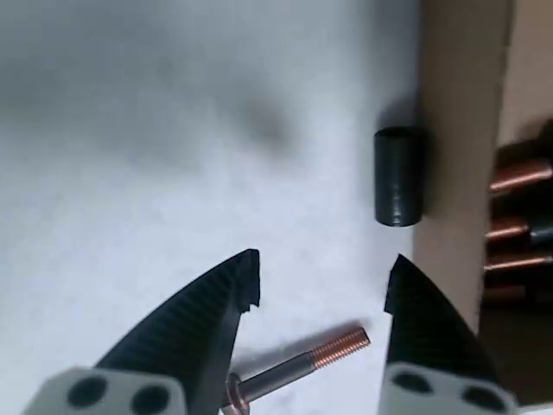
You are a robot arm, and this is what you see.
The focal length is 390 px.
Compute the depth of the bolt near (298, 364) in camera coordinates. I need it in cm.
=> around 18.3 cm
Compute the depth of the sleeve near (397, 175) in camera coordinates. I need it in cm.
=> around 14.4 cm
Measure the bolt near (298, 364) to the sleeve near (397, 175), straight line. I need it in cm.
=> around 10.0 cm
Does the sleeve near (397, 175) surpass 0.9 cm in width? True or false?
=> true
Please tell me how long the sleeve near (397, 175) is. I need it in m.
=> around 0.038 m
